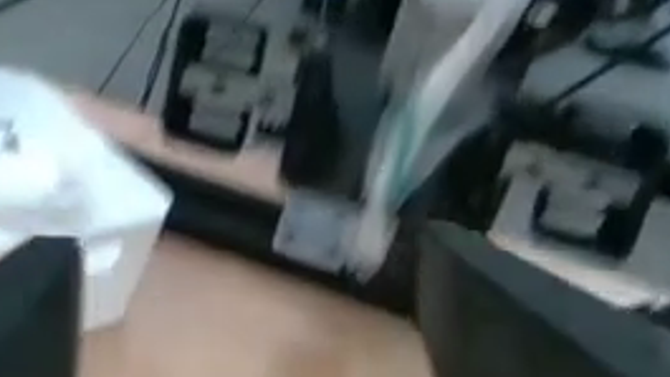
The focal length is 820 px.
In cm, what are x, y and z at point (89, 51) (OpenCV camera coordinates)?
(-94.0, -52.2, 301.7)

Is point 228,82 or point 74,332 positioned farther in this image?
point 228,82

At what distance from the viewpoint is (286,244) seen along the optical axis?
23.25 inches

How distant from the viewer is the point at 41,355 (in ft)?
0.271

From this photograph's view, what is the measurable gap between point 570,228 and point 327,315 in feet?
0.859

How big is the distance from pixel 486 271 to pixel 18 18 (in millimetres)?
3326

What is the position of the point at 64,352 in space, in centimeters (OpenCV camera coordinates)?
(-3.1, 1.9, 9.2)

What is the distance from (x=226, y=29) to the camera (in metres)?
0.330

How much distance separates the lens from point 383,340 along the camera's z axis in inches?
22.17

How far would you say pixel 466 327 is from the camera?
0.099 metres

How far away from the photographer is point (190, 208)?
1.959 ft

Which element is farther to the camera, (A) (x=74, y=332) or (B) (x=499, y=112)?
(B) (x=499, y=112)

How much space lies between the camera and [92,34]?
318.2 centimetres

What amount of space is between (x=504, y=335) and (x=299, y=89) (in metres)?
0.223

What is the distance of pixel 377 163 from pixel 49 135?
0.325 m

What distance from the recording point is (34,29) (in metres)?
3.056

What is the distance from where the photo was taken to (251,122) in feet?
1.085

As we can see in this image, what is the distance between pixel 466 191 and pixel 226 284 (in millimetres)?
271

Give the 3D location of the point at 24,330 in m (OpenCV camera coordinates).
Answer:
(-0.030, 0.014, 0.076)
